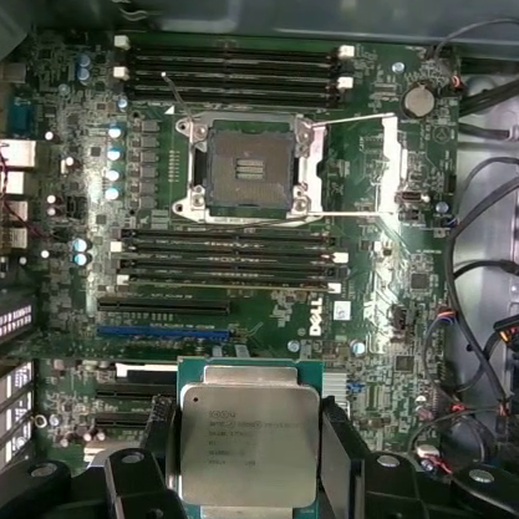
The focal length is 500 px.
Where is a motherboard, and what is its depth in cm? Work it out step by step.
Position in the image: (234, 197)
Opposite edges: (14, 251), (439, 251)
Size in the image = 439 - 14 = 425 px
Real size ≈ 29.2 cm
Depth = focal length × real size / size in the image = 500 × 29.2 / 425 = 34.4 cm
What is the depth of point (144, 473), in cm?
9.9
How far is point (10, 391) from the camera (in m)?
0.303
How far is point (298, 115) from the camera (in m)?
0.335
